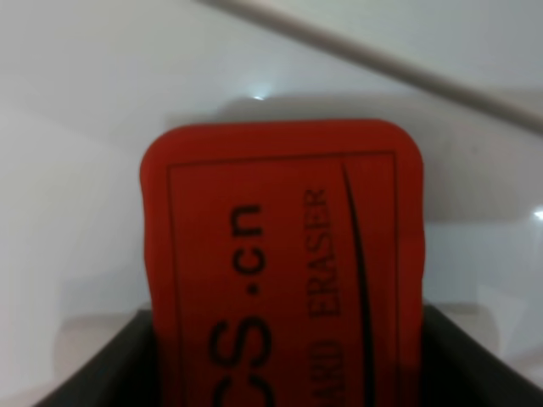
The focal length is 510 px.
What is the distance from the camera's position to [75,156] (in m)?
0.12

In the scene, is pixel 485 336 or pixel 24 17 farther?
pixel 485 336

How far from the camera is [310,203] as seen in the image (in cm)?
9.8

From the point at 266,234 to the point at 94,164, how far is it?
4.5 cm

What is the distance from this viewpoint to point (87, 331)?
0.407 ft

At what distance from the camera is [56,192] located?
0.12 meters

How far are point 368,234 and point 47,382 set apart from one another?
87 mm

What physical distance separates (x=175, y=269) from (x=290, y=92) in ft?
0.15

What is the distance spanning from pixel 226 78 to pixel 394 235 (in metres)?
0.05

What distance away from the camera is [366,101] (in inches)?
4.50

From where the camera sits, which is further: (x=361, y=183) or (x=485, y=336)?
(x=485, y=336)

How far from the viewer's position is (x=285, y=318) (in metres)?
0.10

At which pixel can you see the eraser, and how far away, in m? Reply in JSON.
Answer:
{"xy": [281, 254], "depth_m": 0.099}

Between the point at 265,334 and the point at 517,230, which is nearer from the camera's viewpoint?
the point at 265,334

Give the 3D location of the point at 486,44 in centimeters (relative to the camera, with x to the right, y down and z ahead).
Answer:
(4.6, -3.5, 11.0)

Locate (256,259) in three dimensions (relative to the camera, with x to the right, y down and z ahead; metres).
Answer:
(-0.003, 0.010, 0.099)

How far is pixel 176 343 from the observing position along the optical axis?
3.96 inches

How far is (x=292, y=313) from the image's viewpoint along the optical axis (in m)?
0.10
